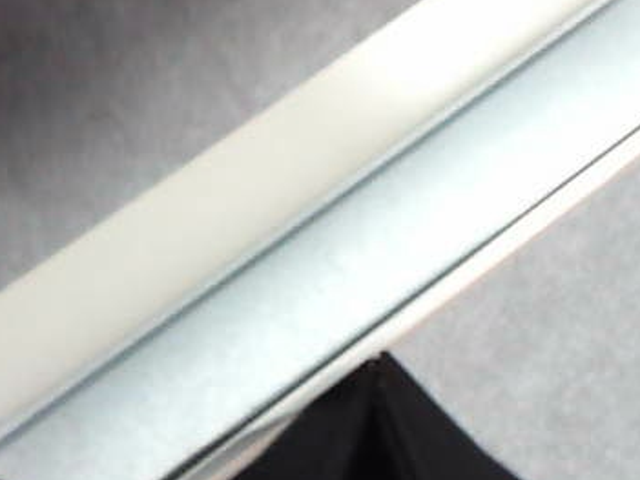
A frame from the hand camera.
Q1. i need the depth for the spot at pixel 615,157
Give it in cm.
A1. 12.1 cm.

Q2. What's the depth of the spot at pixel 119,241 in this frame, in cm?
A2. 13.9 cm.

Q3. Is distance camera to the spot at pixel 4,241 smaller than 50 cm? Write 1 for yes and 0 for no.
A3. 1

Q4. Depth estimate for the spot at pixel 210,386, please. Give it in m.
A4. 0.120 m.

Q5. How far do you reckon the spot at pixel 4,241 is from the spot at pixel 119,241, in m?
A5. 0.122 m.

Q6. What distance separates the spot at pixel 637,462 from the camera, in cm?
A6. 29.7 cm.

